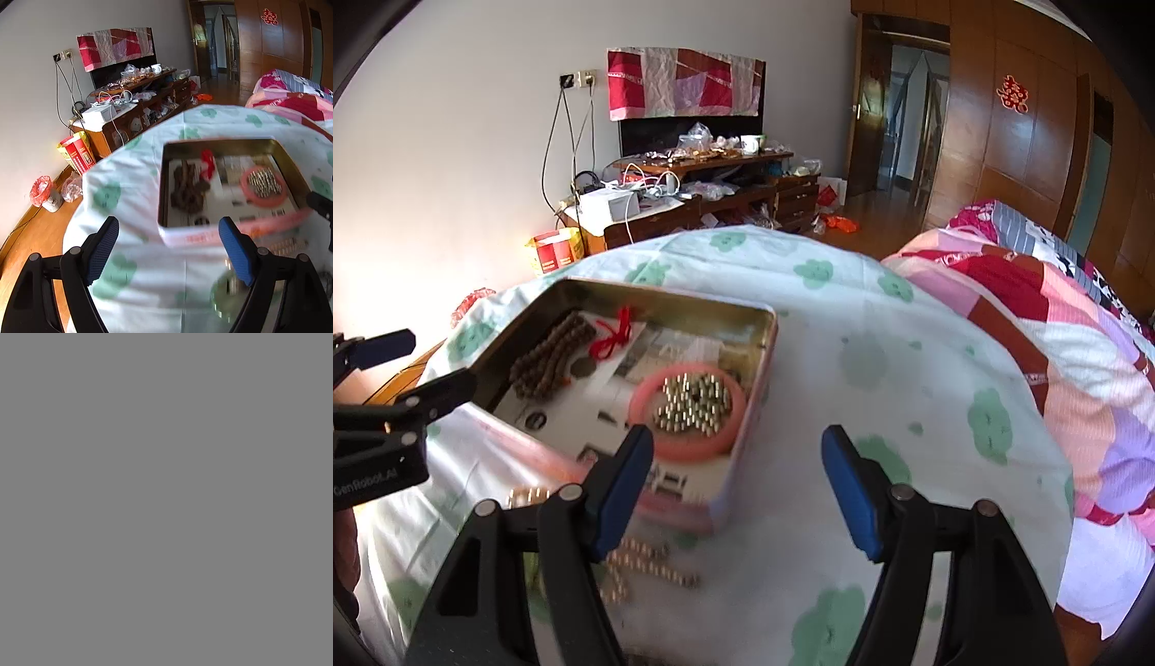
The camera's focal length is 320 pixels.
whats closer to the camera the surface at 722,132 or the cluttered TV stand seen at 692,195
cluttered TV stand seen at 692,195

What distance is the surface at 676,147 from the camera at? Measure in inches. Leave out the unit.
48.5

Compare the depth of the surface at 746,231 and the surface at 661,255. Which is farther?
surface at 746,231

Am I right that the surface at 799,293 is closer to the camera than the surface at 670,449, or not?
no

How far is the cluttered TV stand seen at 692,195 from the surface at 722,132? Measure in inches. Leave out the unit.
22.8

Estimate depth: the surface at 963,278. Measure in inches. Leave out the unit.
16.7

